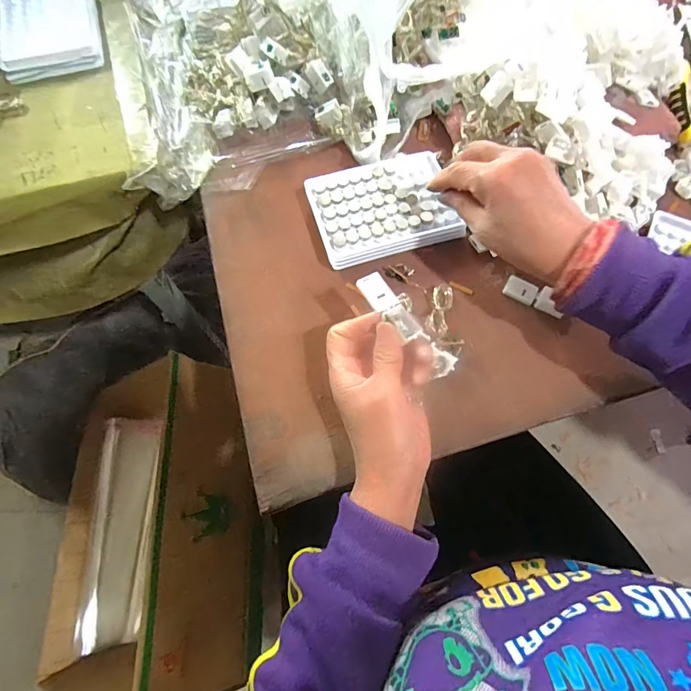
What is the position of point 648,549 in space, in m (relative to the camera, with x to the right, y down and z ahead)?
(0.713, 0.478, 0.952)

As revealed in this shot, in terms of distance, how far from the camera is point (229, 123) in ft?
1.470

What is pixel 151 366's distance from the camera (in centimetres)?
78.9

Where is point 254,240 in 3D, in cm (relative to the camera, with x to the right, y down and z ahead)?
(-8.5, -10.0, 40.0)

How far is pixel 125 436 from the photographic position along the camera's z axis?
2.516 feet

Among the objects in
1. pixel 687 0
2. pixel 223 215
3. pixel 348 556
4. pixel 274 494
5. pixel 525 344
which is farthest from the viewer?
pixel 687 0

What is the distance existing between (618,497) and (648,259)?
38.02 inches

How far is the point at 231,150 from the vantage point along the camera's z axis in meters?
0.439

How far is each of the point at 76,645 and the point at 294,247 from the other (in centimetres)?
70.1

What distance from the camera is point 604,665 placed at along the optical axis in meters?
0.193

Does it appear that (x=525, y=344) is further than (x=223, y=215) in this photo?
No

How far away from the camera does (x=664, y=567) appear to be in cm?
93.6

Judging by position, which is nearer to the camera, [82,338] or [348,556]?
[348,556]

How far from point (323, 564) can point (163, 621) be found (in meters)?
0.349

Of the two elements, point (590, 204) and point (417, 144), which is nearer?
point (590, 204)

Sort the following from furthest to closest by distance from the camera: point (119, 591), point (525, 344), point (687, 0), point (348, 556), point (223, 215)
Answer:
point (119, 591)
point (687, 0)
point (223, 215)
point (525, 344)
point (348, 556)

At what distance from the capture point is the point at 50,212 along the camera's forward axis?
0.397m

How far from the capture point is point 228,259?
390 mm

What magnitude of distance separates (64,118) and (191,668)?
2.021ft

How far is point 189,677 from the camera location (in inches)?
19.80

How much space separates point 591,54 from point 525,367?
0.312m

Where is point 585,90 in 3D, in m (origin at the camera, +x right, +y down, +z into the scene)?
(0.218, -0.232, 0.369)

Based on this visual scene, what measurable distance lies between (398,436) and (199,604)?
43.7cm
